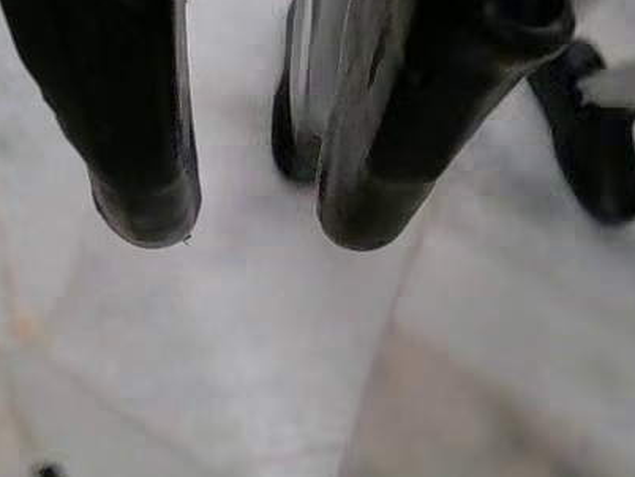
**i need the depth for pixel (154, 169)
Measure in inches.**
2.9 in

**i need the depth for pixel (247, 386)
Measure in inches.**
24.4 in

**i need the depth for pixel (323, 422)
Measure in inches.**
24.7 in

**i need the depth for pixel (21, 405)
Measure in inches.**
23.2 in

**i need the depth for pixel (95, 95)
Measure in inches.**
2.4 in

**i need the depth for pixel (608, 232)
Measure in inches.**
26.9 in

